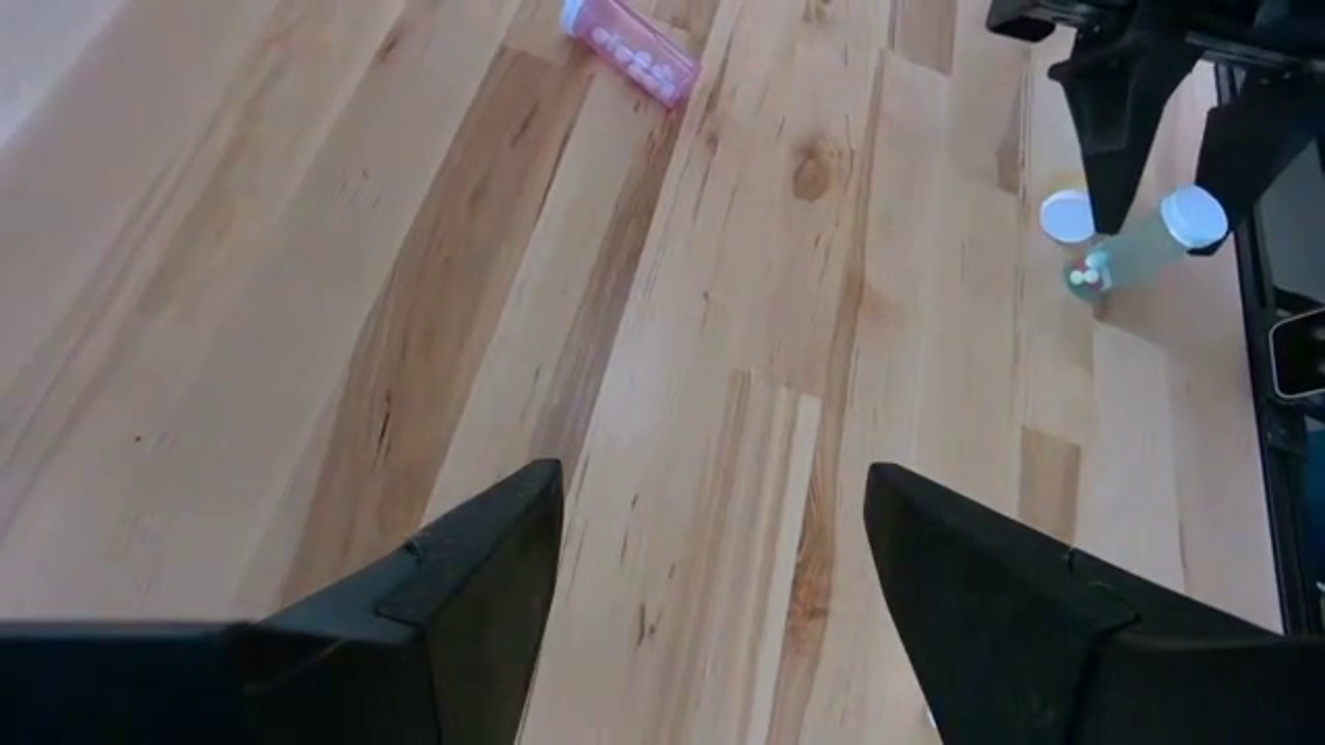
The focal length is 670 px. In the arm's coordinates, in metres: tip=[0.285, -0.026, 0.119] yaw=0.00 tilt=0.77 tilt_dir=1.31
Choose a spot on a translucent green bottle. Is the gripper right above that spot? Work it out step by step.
Translucent green bottle: at (1185, 226)
Spot straight below the gripper: (603, 577)
Gap right in the picture ≈ 0.233 m
Gap up in the picture ≈ 0.140 m
Picture right, in the arm's axes = (cos(yaw), sin(yaw)) = (cos(0.00), sin(0.00)) = (1.000, 0.000)
Picture up, in the arm's axes = (-sin(yaw), cos(yaw)) = (0.000, 1.000)
Move = gap right * picture right + gap up * picture up = 0.233 * (1.000, 0.000) + 0.140 * (0.000, 1.000) = (0.233, 0.140) m
Goal = tip + move = (0.285, -0.026) + (0.233, 0.140) = (0.518, 0.114) m
Distance to move = sqrt(0.233^2 + 0.140^2) = 0.272 m
Lined up (within 0.02 m)? 0.272 >= 0.02, so no
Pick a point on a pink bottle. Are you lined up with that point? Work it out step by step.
Pink bottle: at (617, 40)
Spot straight below the gripper: (603, 577)
Gap right in the picture ≈ -0.004 m
Gap up in the picture ≈ 0.231 m
Picture right, in the arm's axes = (cos(yaw), sin(yaw)) = (cos(0.00), sin(0.00)) = (1.000, 0.000)
Picture up, in the arm's axes = (-sin(yaw), cos(yaw)) = (0.000, 1.000)
Move = gap right * picture right + gap up * picture up = -0.004 * (1.000, 0.000) + 0.231 * (0.000, 1.000) = (-0.004, 0.231) m
Goal = tip + move = (0.285, -0.026) + (-0.004, 0.231) = (0.281, 0.205) m
Distance to move = sqrt((-0.004)^2 + 0.231^2) = 0.231 m
Lined up (within 0.02 m)? 0.231 >= 0.02, so no
